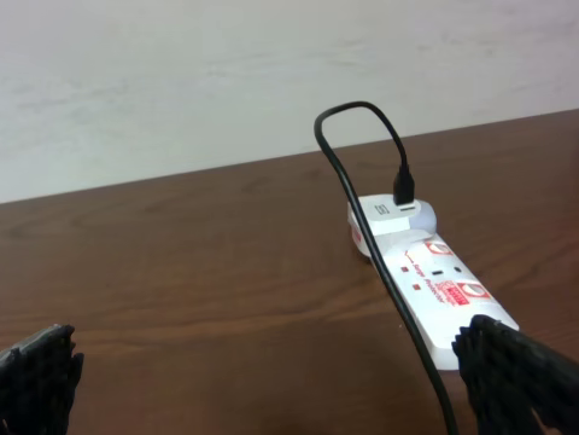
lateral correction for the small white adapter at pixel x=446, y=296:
right by 140 mm
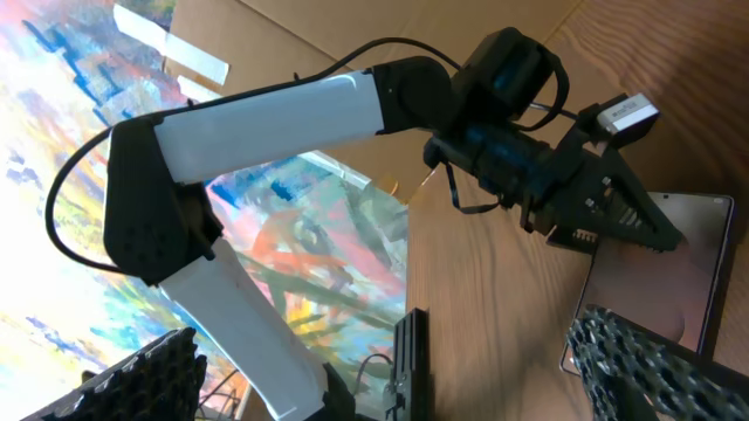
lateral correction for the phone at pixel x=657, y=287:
right by 218 mm
